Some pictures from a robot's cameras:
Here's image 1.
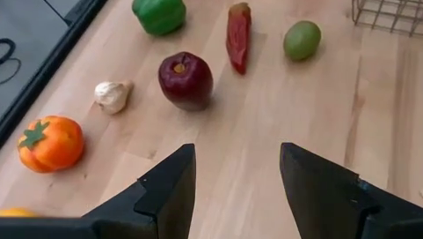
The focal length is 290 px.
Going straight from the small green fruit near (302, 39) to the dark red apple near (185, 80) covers 0.177 meters.
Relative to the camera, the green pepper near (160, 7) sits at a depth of 0.453 meters.
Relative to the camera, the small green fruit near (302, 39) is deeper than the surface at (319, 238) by 0.320 meters.
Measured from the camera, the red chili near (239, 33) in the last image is 0.432 meters away.
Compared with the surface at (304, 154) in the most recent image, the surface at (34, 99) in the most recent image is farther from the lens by 0.395 meters.
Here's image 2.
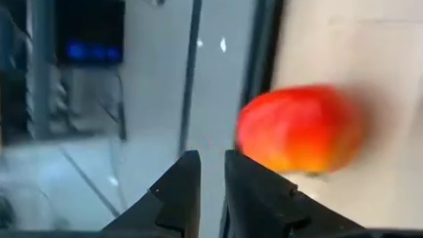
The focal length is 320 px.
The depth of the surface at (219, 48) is 1.512 meters.
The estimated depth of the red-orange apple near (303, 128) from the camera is 0.198 meters.
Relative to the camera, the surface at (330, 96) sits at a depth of 0.206 meters.
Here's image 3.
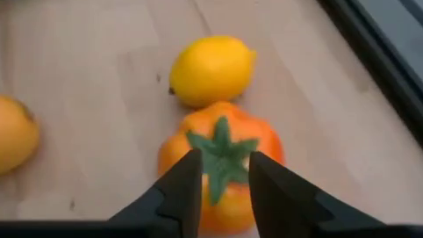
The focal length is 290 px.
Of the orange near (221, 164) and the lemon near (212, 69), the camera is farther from the lemon.
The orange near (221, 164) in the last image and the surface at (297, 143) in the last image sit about 0.088 meters from each other.
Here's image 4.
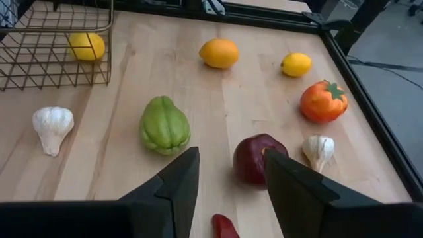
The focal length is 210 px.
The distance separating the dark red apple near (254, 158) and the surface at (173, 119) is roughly 0.122 meters.
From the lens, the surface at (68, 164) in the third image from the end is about 3.317 meters away.
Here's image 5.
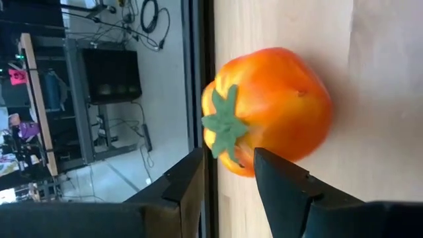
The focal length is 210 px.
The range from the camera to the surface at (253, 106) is 0.108 meters.
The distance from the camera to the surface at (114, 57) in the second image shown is 2.202 meters.
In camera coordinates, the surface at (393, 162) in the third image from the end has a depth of 0.214 meters.
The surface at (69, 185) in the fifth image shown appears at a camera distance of 4.745 meters.
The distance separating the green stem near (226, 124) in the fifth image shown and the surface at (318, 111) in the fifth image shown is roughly 0.047 meters.
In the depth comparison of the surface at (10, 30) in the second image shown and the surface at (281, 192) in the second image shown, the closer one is the surface at (281, 192) in the second image shown.
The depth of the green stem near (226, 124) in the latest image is 0.116 meters.
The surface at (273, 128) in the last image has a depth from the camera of 0.106 meters.
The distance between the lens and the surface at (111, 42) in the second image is 2.166 meters.
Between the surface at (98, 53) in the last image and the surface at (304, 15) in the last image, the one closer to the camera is the surface at (304, 15) in the last image.
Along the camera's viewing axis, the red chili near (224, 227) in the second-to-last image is 0.260 meters out.
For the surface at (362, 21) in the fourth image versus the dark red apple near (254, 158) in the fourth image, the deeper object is the surface at (362, 21) in the fourth image.
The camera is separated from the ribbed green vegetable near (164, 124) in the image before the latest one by 0.290 meters.
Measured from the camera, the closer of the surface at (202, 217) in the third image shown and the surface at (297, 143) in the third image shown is the surface at (202, 217) in the third image shown.
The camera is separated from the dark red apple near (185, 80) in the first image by 0.354 meters.
